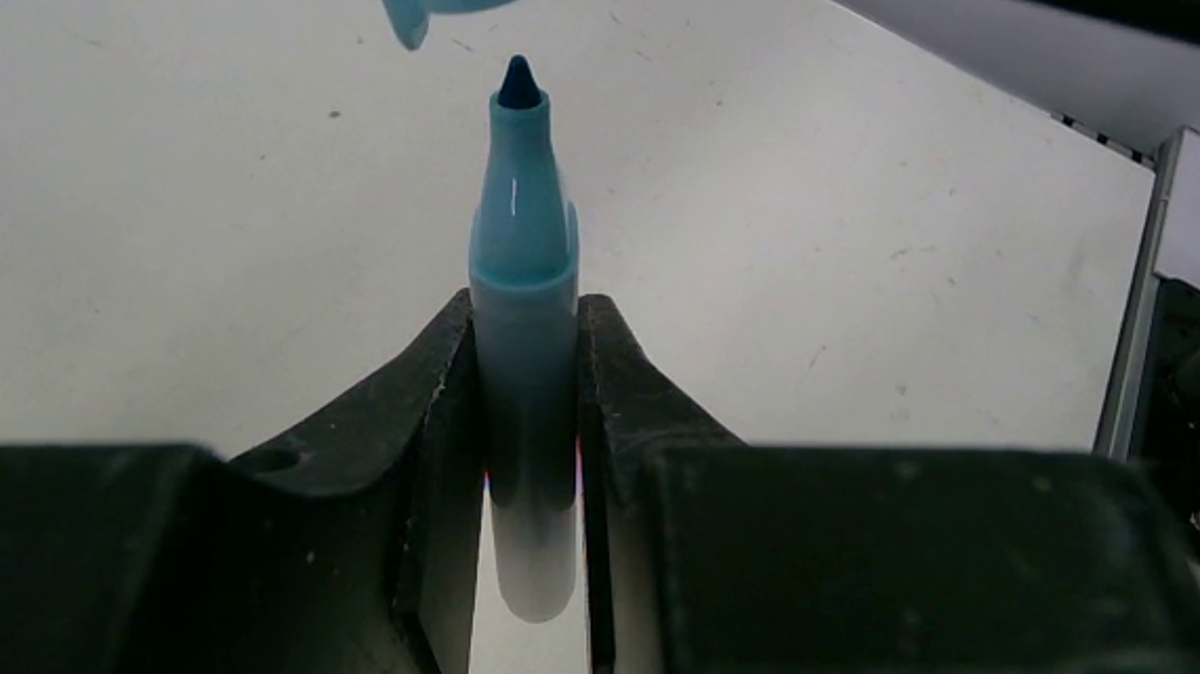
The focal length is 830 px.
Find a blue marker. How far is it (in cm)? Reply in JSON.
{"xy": [524, 238], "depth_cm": 9.8}
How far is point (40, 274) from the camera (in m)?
0.41
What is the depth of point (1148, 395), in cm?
48.4
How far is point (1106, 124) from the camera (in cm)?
69.6
